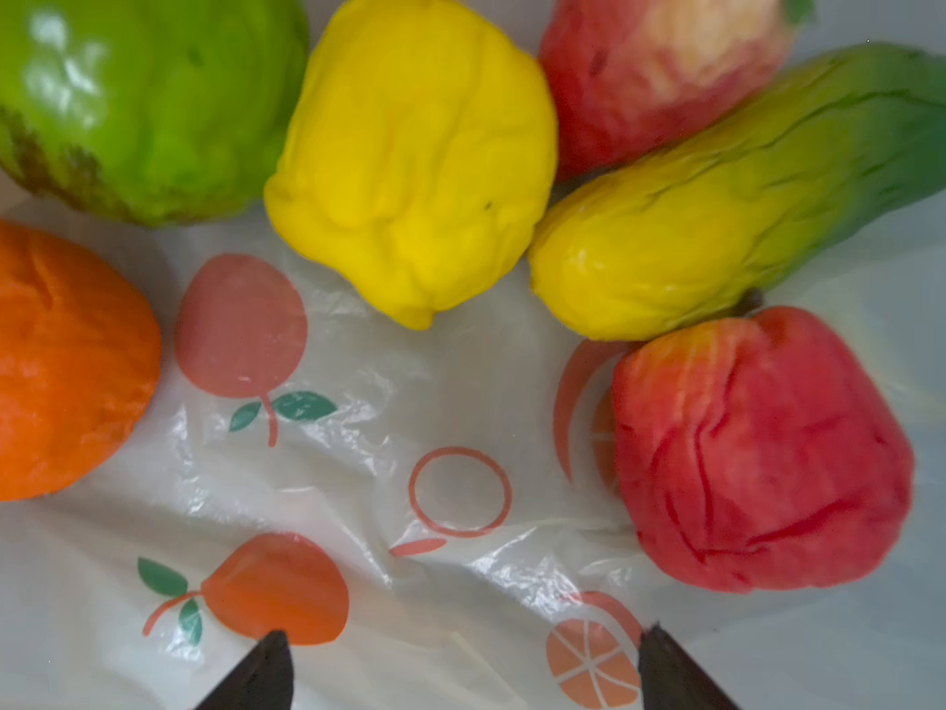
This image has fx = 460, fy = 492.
**When the wrist drifts right in the image from above the yellow fruit at [406, 193], is it going away from or toward the red fruit at [762, 444]?**
Toward.

**After img = np.fliplr(img), which side of the yellow fruit at [406, 193] is the red fruit at [762, 444] on, right or left?**
Left.

**If the picture were flipped upside down, would the yellow fruit at [406, 193] be above the red fruit at [762, 444]?**
No.

